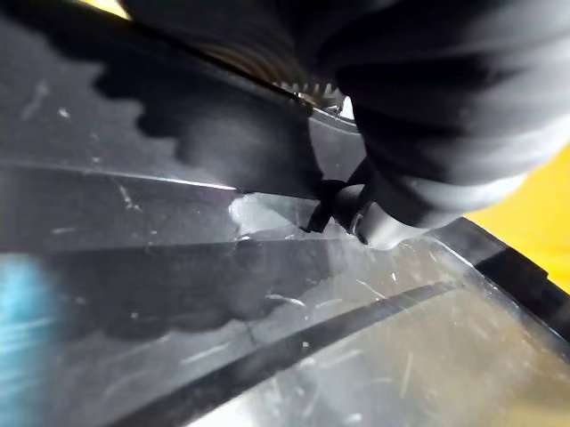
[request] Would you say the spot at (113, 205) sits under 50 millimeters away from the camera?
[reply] Nope.
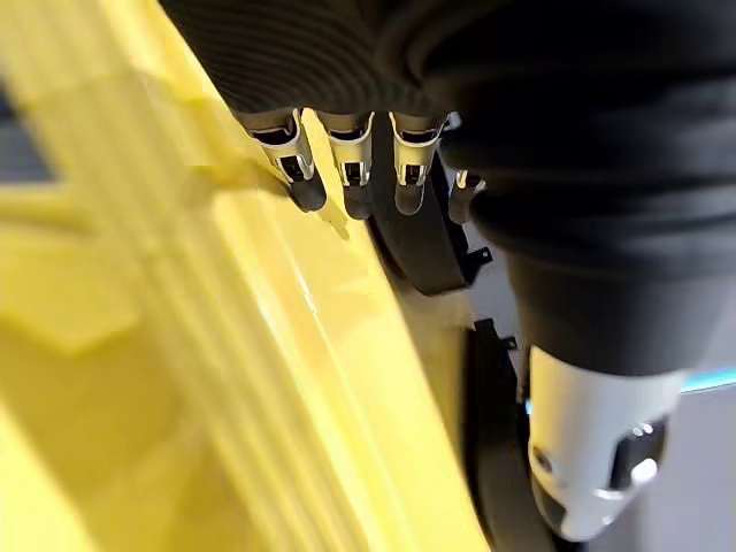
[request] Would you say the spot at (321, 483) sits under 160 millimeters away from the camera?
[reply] Yep.
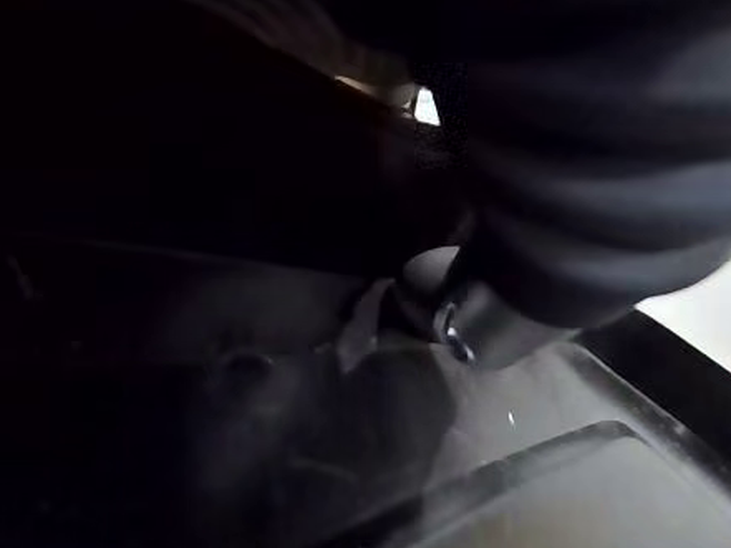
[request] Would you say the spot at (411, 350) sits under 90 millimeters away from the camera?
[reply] Nope.
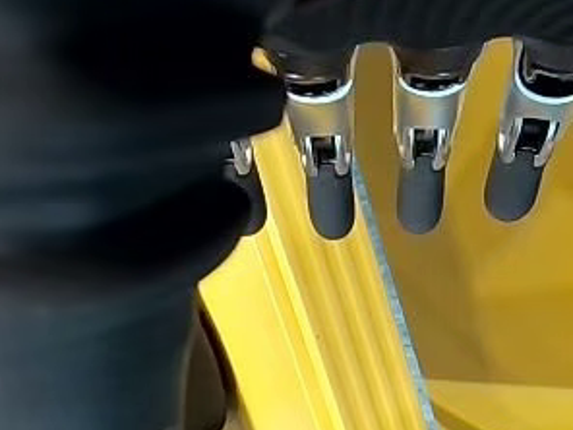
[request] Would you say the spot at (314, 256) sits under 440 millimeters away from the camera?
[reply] Yep.
